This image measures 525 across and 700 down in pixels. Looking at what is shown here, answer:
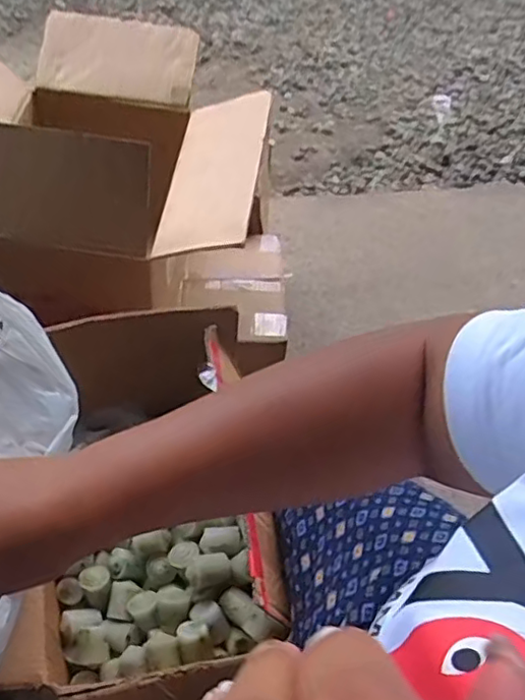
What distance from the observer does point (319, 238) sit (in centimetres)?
179.0

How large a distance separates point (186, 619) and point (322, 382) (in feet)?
1.39

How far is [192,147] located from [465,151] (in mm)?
1175

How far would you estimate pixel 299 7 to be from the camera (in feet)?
8.19

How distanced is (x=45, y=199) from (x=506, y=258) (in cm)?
126.4

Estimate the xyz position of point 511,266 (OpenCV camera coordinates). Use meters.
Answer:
(0.602, -0.164, 1.749)

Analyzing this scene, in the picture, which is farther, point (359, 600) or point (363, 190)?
point (363, 190)

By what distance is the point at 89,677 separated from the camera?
2.104 ft

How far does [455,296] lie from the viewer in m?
1.68

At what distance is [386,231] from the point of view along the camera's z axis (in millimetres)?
1785

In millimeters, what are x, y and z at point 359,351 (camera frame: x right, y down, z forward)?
(50, 7, 354)

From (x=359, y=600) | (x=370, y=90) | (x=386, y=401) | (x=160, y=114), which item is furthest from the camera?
(x=370, y=90)

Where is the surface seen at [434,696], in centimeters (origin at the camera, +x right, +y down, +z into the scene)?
(6.3, 12.4, 20.6)

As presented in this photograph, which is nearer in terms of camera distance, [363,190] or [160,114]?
[160,114]

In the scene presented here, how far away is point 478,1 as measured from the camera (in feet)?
8.26

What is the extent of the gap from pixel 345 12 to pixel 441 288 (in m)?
1.18

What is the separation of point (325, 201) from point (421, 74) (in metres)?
0.62

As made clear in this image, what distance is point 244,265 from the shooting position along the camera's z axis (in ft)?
3.94

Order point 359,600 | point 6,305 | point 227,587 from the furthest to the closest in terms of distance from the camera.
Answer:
point 227,587
point 6,305
point 359,600

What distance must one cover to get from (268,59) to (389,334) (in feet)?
6.82

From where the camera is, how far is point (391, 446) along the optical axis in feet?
1.12

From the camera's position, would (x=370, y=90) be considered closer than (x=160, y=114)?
No

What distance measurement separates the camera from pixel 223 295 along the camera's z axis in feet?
3.82
